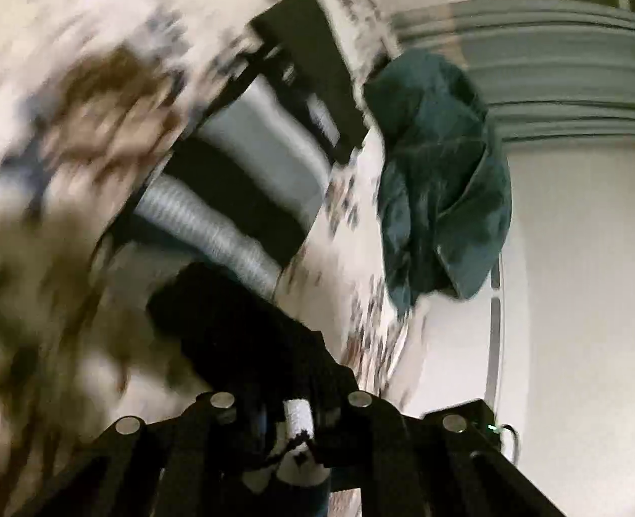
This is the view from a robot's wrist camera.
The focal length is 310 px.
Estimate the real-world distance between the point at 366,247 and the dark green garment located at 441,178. Around 39.2 cm, point to point.
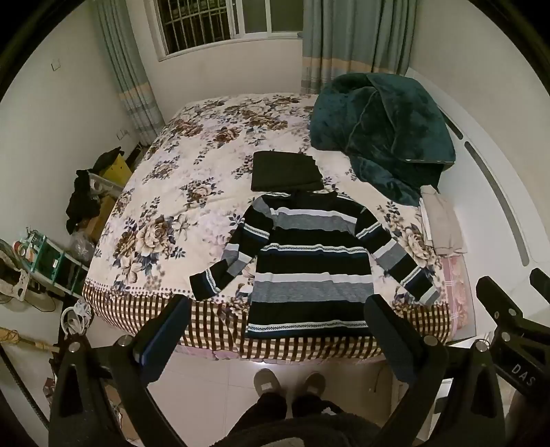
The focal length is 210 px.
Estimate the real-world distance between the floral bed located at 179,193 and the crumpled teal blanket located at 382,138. Around 100.2 cm, point to point.
